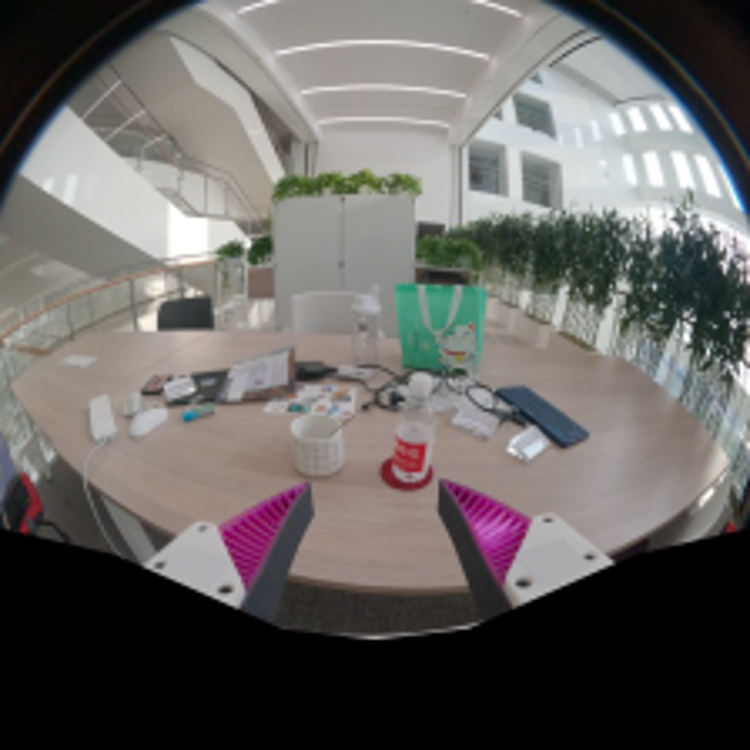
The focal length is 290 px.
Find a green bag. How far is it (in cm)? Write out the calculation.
Location: (440, 326)
Opposite edges: (400, 329), (480, 329)
Size in pixels = 480 − 400 = 80 px
Actual size ≈ 23.1 cm
Distance = focal length × actual size / size in pixels = 290 × 23.1 / 80 = 83.7 cm
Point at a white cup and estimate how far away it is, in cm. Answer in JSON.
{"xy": [323, 453], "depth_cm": 42.9}
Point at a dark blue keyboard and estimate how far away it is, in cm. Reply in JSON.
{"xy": [550, 420], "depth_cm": 60.1}
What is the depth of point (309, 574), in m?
0.28
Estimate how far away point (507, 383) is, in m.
0.82
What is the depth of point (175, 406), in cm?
60.6
